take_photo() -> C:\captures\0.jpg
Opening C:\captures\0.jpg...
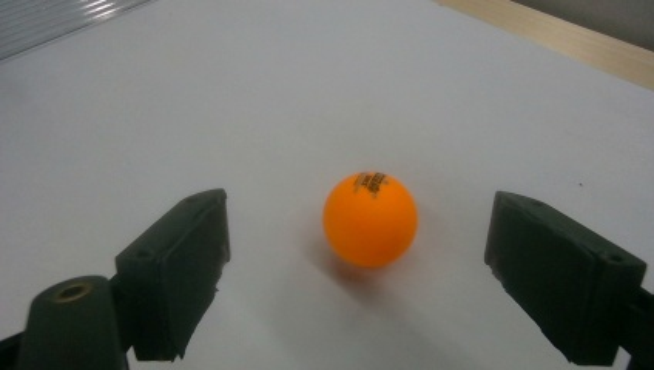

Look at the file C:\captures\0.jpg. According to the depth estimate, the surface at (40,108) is 210 millimetres from the camera.
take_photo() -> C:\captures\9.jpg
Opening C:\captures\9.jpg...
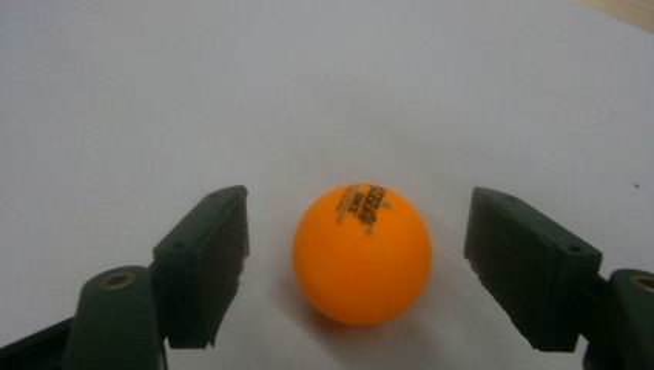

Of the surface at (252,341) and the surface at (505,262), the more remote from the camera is the surface at (252,341).
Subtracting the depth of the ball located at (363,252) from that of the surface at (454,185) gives 54 millimetres.
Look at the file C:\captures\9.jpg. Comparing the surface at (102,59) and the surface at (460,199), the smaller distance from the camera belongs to the surface at (460,199).
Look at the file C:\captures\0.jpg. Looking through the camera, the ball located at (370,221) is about 129 millimetres away.
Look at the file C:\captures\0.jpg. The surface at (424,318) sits 144 millimetres from the camera.
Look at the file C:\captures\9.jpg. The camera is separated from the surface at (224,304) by 77 millimetres.
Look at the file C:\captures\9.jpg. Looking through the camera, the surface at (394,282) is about 85 millimetres away.
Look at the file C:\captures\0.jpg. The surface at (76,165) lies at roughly 185 millimetres from the camera.
